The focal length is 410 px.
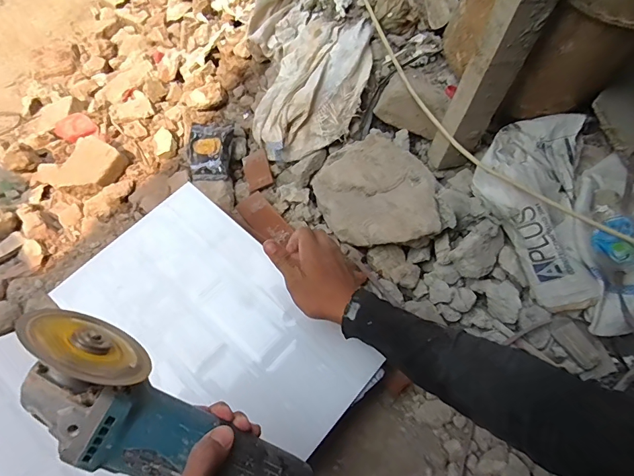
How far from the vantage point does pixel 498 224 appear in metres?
0.643

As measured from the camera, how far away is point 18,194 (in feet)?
2.901

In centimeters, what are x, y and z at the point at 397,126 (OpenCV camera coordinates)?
(14.0, -19.4, 71.5)

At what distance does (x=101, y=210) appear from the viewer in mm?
780

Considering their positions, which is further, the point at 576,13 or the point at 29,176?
the point at 29,176

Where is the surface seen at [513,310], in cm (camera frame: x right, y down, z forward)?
(30.5, 11.2, 63.6)

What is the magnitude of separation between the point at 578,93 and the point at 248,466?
0.677 m

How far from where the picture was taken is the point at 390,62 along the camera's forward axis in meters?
0.693

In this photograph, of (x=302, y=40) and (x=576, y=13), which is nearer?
(x=576, y=13)

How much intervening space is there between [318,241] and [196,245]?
0.188 m

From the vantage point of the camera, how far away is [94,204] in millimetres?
806

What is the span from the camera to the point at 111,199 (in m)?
0.776

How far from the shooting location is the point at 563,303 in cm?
61.9

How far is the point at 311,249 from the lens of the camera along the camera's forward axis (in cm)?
52.5

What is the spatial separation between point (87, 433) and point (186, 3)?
1.052 m

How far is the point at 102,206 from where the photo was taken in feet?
2.585

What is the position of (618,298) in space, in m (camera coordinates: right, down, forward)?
(0.449, 0.089, 0.609)

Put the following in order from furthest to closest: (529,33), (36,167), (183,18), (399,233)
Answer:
(183,18) > (36,167) > (399,233) > (529,33)

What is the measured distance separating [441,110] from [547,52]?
0.165 m

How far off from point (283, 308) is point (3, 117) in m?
0.902

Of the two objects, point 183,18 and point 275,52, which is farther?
point 183,18

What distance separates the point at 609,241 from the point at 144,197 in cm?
75.7

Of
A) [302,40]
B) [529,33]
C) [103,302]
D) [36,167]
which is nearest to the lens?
[529,33]
